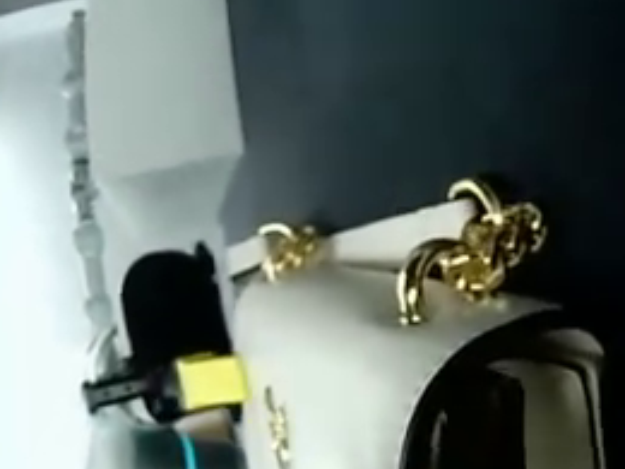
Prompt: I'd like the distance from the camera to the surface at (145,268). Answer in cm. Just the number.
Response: 35.6

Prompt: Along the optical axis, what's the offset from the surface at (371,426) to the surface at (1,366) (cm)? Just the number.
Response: 216.9

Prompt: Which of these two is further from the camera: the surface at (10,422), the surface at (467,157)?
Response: surface at (10,422)

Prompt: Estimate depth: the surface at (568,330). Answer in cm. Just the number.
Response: 9.5

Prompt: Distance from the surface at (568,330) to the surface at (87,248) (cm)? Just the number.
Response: 216.4

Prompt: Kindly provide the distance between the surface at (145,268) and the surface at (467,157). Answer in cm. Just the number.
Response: 27.8

